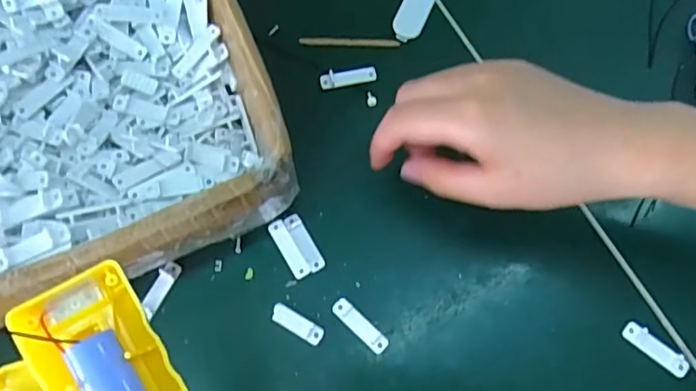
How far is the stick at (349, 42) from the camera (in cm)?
37.8
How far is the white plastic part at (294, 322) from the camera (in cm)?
31.6
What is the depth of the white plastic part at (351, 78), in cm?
36.5
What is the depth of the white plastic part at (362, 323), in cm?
31.5
